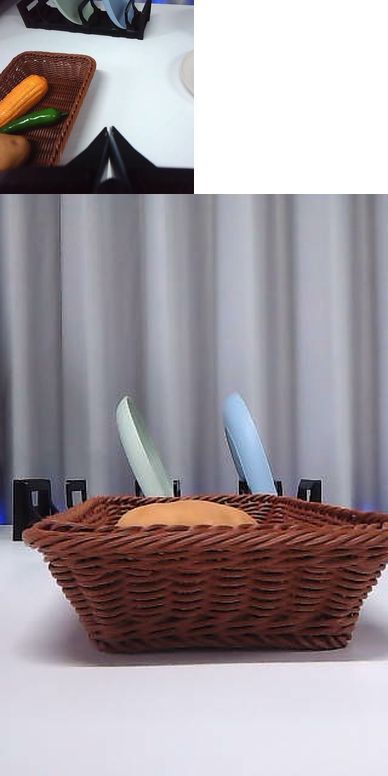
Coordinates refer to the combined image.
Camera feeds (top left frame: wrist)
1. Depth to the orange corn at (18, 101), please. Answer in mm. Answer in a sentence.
Along the camera's viewing axis, the orange corn at (18, 101) is 356 millimeters out.
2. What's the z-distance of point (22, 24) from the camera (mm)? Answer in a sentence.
The z-distance from the camera to point (22, 24) is 679 millimeters.
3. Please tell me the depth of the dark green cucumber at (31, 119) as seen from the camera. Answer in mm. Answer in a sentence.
The camera is separated from the dark green cucumber at (31, 119) by 340 millimeters.
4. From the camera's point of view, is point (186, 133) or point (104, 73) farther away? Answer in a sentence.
Comparing point (186, 133) and point (104, 73), the more distant object is point (104, 73).
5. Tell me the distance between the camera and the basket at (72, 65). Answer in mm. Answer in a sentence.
From where the picture was taken, the basket at (72, 65) is about 420 millimeters away.
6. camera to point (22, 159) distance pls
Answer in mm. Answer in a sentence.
In camera coordinates, point (22, 159) has a depth of 290 millimeters.
